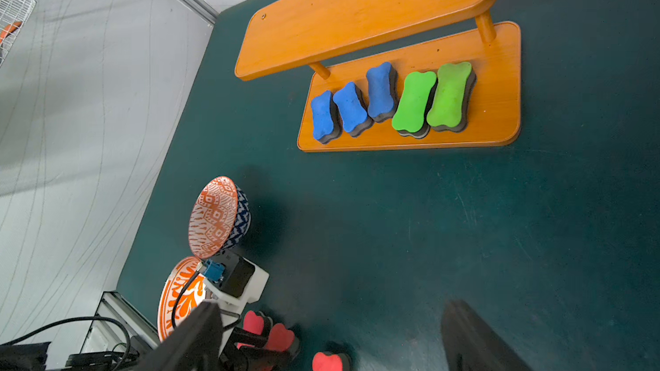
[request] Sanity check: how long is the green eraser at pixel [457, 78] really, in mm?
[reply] 74 millimetres
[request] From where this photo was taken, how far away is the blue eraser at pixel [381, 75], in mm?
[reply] 381 millimetres
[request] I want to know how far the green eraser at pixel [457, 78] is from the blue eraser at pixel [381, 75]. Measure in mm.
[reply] 93 millimetres
